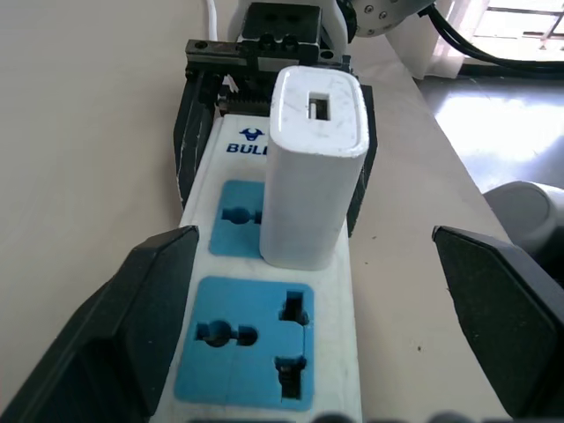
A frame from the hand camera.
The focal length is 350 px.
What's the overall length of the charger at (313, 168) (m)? 0.058 meters
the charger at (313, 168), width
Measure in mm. 21 millimeters
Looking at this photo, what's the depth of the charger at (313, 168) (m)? 0.077 meters
